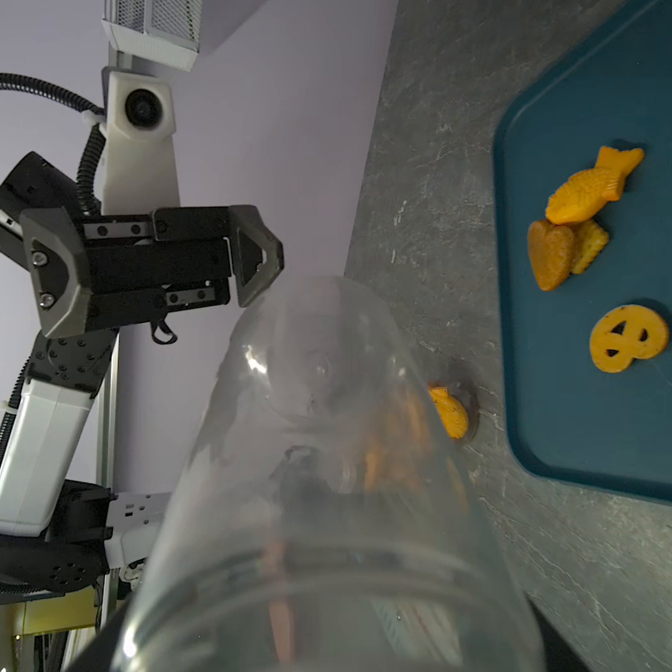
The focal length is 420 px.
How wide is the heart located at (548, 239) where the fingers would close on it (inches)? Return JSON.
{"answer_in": 1.4}
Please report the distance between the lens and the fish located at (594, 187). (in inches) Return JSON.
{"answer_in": 11.4}
